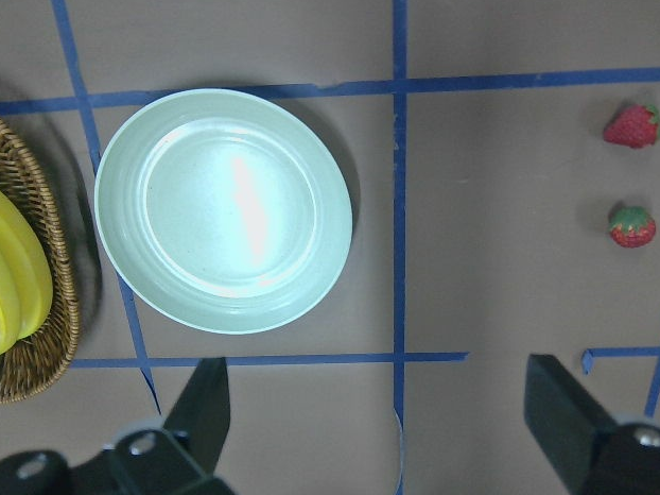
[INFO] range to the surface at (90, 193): 40.3 centimeters.
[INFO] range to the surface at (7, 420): 50.0 centimeters.
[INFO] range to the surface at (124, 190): 38.5 centimeters.
